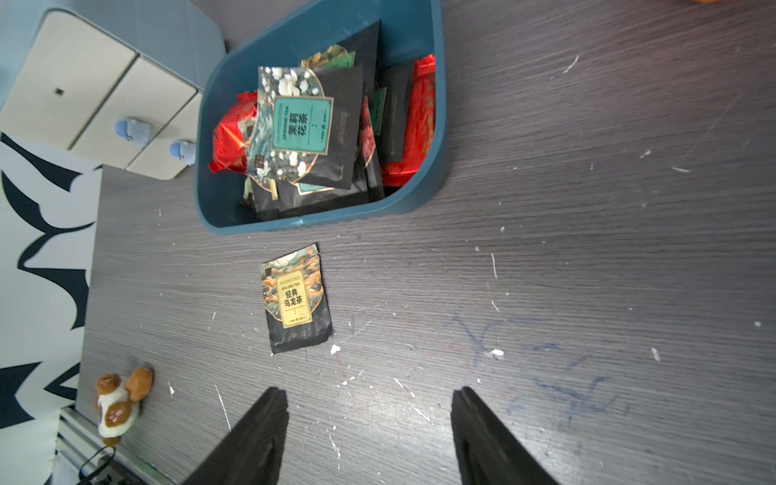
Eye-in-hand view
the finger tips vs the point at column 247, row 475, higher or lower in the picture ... higher
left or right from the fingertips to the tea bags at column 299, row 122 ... left
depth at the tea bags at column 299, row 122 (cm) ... 20.2
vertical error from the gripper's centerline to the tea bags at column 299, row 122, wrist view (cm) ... 7.3 up
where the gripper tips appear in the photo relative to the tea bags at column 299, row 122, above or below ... below
